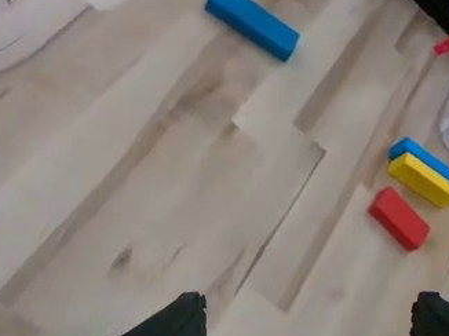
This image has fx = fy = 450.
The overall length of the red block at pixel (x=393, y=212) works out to 6.5 cm.
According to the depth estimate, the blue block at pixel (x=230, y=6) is 40.4 cm from the camera.
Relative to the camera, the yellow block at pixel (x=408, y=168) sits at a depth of 44.1 cm.
